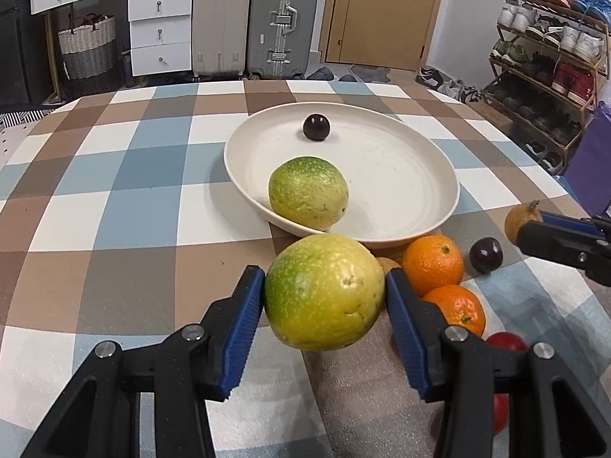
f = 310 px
<question>In which direction, leftward or rightward from the camera, would a sideways sweep of the red fruit at 503,339 bring it into contact with the big yellow-green fruit at 326,285?</question>
<answer>Leftward.</answer>
<question>If someone said the big yellow-green fruit at 326,285 is farther from the camera than the red fruit at 503,339, would they be wrong or right?</question>
<answer>Wrong.</answer>
<question>If the big yellow-green fruit at 326,285 were pulled directly toward the red fruit at 503,339, would it move to the left or right in the image?</question>
<answer>Right.</answer>
<question>With x growing to the right, is centre_x minus the plate at 403,184's x greater than zero?</question>
<answer>No.</answer>
